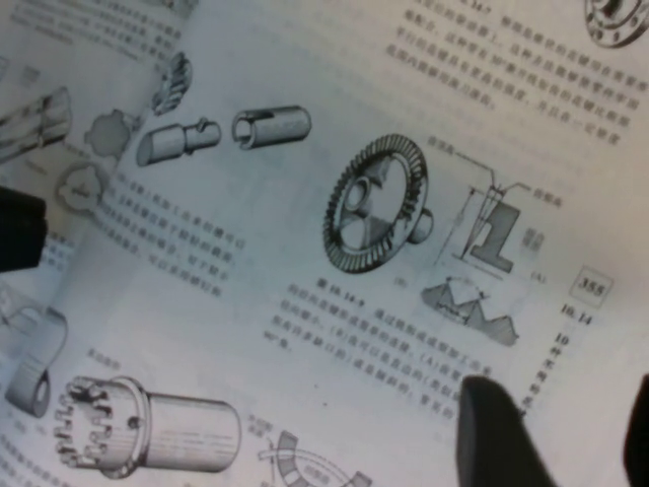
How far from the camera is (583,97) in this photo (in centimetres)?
16.3

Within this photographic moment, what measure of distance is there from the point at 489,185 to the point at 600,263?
35mm

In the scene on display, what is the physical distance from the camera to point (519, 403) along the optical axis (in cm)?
16.3

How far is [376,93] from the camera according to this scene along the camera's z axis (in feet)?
0.548

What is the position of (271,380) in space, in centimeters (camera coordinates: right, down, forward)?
(-1.4, 3.5, 17.1)

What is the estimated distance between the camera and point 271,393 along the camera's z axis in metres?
0.171

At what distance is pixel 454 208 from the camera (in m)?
0.166

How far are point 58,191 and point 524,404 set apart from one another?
164mm

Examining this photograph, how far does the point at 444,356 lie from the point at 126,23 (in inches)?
6.06

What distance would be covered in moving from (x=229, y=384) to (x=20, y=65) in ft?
0.496

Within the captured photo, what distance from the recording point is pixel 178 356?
17.2 centimetres

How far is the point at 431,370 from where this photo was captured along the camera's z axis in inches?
6.57

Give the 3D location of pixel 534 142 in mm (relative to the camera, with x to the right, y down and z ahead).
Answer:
(56, -30, 164)

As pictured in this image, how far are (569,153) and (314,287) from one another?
0.076 m

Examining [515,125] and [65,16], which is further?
[65,16]

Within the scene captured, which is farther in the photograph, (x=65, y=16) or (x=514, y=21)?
(x=65, y=16)

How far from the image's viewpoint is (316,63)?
0.168 meters

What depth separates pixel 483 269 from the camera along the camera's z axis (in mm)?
165

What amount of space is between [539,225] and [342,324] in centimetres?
5.9

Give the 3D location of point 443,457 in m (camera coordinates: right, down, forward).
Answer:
(0.033, 0.054, 0.166)
